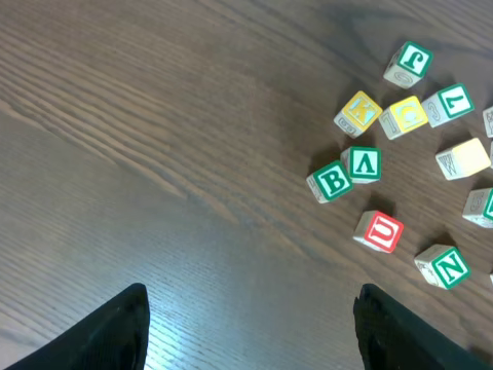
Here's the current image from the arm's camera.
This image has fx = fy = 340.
Based on the image, is the cube located at (410, 62) less than 7 cm across? Return a boolean.

True

To get to the block located at (463, 159), does the cube located at (410, 62) need to travel up or down in the frame?

Down.

